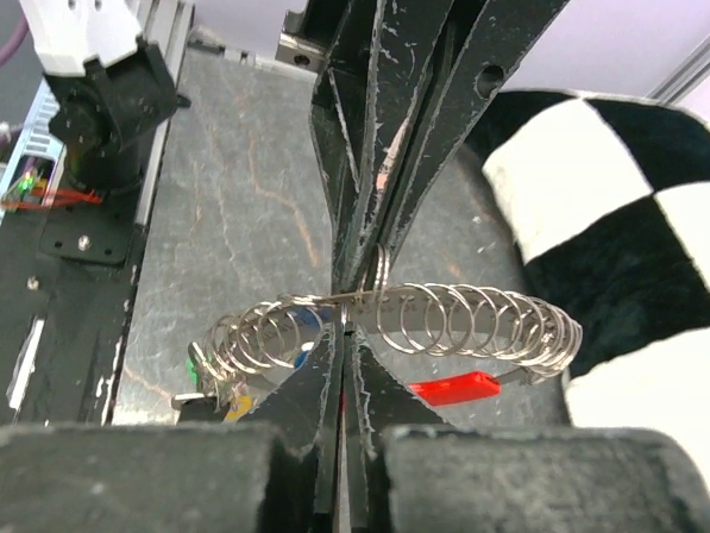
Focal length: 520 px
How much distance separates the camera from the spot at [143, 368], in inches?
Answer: The depth of the spot at [143, 368] is 16.5 in.
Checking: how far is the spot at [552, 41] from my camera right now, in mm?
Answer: The camera sees the spot at [552, 41] at a depth of 743 mm.
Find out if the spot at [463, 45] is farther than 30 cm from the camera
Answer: no
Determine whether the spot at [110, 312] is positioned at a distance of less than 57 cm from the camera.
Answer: yes
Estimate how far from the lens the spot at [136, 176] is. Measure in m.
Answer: Looking through the camera, the spot at [136, 176] is about 0.484 m away.
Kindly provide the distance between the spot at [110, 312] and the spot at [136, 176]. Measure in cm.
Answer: The real-world distance between the spot at [110, 312] and the spot at [136, 176] is approximately 13.4 cm.
